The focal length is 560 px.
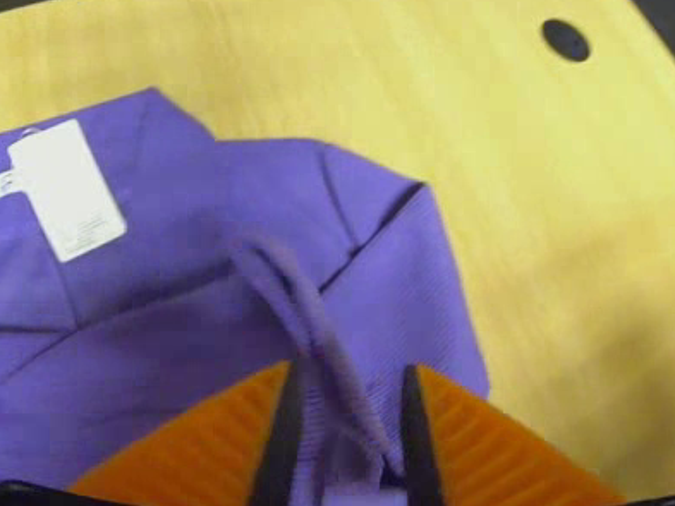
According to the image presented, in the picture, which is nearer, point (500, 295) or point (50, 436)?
point (50, 436)

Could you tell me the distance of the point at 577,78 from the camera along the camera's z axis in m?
0.466

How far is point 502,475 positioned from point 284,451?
4.5 centimetres

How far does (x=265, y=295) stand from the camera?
33.7 cm

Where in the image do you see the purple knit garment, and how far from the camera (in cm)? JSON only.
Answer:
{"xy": [60, 307], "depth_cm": 31.9}

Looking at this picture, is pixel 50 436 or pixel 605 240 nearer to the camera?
pixel 50 436

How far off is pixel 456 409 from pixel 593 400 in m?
0.317

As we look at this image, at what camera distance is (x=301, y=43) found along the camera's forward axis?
0.412 metres

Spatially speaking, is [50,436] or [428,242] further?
[428,242]

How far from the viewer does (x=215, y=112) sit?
0.383 meters

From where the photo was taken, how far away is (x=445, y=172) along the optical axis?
0.406m

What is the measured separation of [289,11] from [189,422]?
16.00 inches

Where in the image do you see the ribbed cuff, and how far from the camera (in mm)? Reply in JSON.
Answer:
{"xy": [311, 318], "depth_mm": 328}

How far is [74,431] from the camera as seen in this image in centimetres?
29.0

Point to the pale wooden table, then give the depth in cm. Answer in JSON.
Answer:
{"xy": [626, 220], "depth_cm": 43.0}

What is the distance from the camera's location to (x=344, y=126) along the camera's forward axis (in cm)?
40.0

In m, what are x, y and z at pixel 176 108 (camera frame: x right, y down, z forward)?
(-0.116, -0.114, 0.367)

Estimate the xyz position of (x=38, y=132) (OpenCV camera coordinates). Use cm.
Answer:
(-21.5, -8.9, 34.3)

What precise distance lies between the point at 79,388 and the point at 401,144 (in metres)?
0.298

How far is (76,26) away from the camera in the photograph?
0.369 metres
